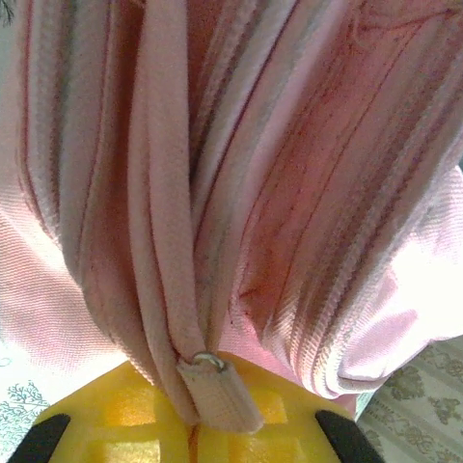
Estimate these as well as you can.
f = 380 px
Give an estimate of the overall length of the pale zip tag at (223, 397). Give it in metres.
0.016
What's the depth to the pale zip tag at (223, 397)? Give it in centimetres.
6.6
